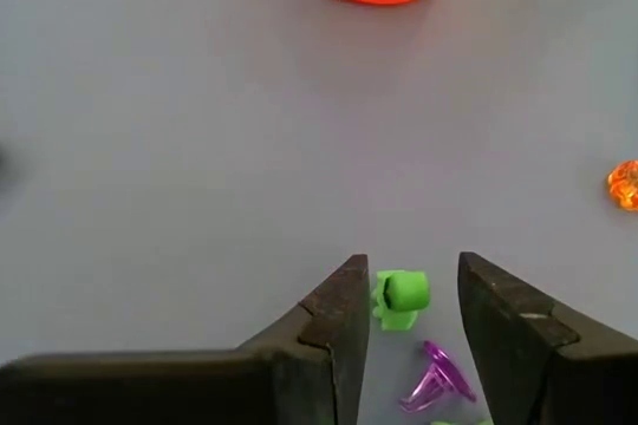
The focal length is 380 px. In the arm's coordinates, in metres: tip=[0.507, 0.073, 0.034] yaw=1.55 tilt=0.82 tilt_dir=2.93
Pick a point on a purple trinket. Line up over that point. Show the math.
Purple trinket: pixel (435, 377)
Spot straight below the gripper: (388, 299)
Gap right in the picture ≈ 0.016 m
Gap up in the picture ≈ -0.025 m
Picture right, in the arm's axes = (cos(yaw), sin(yaw)) = (cos(1.55), sin(1.55)) = (0.021, 1.000)
Picture up, in the arm's axes = (-sin(yaw), cos(yaw)) = (-1.000, 0.021)
Move = gap right * picture right + gap up * picture up = 0.016 * (0.021, 1.000) + (-0.025) * (-1.000, 0.021) = (0.025, 0.015) m
Target = tip + move = (0.507, 0.073) + (0.025, 0.015) = (0.532, 0.088) m
Length of the move = sqrt(0.025^2 + 0.015^2) = 0.029 m
Lined up before moving (within 0.02 m)? 0.029 >= 0.02, so no
